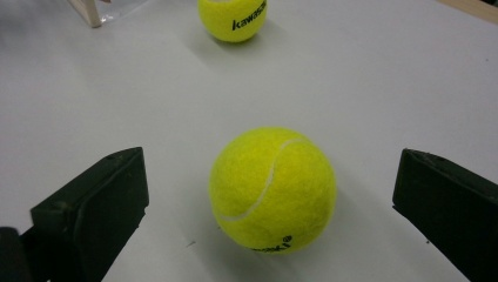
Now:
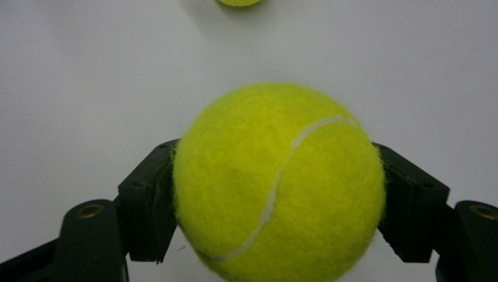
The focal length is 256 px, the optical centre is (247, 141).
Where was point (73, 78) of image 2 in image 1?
[93, 103]
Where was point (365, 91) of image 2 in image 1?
[353, 92]
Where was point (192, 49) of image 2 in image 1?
[197, 76]
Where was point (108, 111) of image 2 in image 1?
[122, 125]
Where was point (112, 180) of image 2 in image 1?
hidden
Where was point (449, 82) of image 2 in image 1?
[427, 81]
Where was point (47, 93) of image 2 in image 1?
[70, 116]
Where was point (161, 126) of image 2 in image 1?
[170, 133]
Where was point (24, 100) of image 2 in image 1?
[48, 123]
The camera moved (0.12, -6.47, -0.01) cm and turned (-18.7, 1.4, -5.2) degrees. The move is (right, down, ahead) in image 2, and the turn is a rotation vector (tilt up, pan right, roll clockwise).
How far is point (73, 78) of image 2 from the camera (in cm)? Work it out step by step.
In image 1: (93, 103)
Lens distortion: small
Corrected for the turn = (93, 103) rotated by (18.7, -1.4, 5.2) degrees = (73, -9)
Parallax in y = -9 - 78 = -87 px
Pixels from centre = -9 - 141 = -150 px
Depth = (focal length · move down - pixels from centre · move ahead) / parallax = (256 · (-6.47) - (-150) · (-0.01)) / (-87) = (-1656.32 - 1.5) / (-87) = -1657.82 / (-87) = 19.1 cm
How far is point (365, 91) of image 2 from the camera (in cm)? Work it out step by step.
In image 1: (353, 92)
Lens distortion: small
Corrected for the turn = (353, 92) rotated by (18.7, -1.4, 5.2) degrees = (366, 9)
Parallax in y = 9 - 91 = -82 px
Pixels from centre = 9 - 141 = -132 px
Depth = (focal length · move down - pixels from centre · move ahead) / parallax = (256 · (-6.47) - (-132) · (-0.01)) / (-82) = (-1656.32 - 1.32) / (-82) = -1657.64 / (-82) = 20.2 cm
